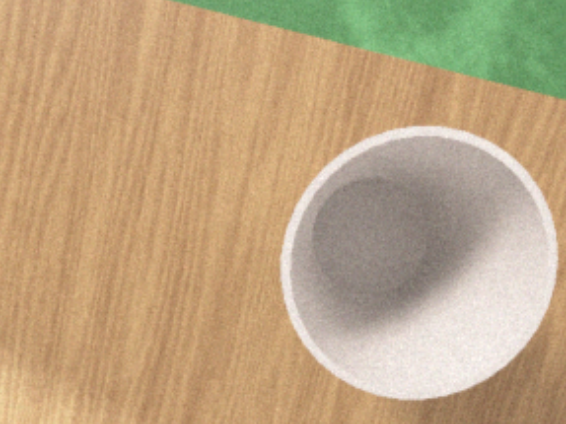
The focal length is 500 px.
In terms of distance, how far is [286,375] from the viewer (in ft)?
0.83

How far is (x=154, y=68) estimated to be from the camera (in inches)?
9.56

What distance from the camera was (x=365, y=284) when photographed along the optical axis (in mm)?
248

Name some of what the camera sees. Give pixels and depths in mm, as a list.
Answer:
- cup (419, 263): 248 mm

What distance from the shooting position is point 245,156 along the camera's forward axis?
0.808ft

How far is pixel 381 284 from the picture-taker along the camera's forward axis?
0.25 metres

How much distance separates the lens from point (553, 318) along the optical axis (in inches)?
10.04

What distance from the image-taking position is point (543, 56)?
0.25 meters

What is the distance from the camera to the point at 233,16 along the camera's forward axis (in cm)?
24.2

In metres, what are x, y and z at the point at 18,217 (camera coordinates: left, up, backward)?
(0.131, -0.004, -0.246)
